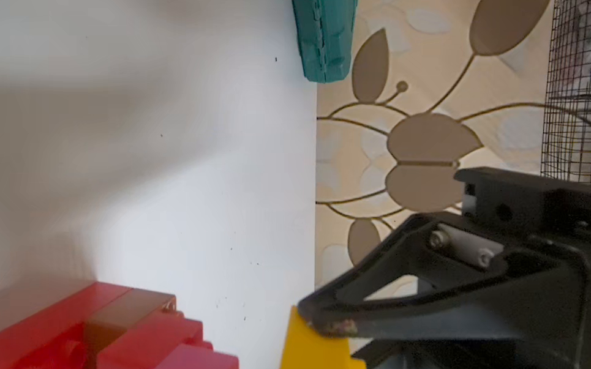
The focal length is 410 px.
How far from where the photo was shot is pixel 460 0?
0.669m

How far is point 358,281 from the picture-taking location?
0.158m

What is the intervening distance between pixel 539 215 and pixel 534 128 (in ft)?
1.842

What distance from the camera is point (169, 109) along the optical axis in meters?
0.213

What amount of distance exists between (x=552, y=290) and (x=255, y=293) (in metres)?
0.268

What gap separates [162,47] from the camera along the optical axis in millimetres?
203

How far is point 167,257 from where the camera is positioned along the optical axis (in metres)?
0.216

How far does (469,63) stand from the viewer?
0.680m

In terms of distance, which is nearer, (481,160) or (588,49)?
(588,49)

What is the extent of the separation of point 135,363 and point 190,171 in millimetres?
142

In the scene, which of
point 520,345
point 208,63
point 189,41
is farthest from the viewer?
point 208,63

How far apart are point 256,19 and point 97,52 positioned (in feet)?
0.728

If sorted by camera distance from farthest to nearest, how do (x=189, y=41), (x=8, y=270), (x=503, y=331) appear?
1. (x=189, y=41)
2. (x=503, y=331)
3. (x=8, y=270)

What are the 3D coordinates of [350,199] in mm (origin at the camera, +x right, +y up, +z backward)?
(87, -25, -752)

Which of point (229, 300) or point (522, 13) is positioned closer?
point (229, 300)

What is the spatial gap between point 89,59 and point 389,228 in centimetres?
65.1

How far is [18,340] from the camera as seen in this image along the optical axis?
0.112m

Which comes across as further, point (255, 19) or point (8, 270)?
point (255, 19)

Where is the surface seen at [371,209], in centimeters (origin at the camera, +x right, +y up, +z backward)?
(12.3, -4.1, -74.7)

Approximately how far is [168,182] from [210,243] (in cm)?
7.2

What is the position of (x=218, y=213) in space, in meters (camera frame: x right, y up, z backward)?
(-0.056, -0.019, -0.283)

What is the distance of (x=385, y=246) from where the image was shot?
17.8cm

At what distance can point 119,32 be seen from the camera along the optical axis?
0.167 metres
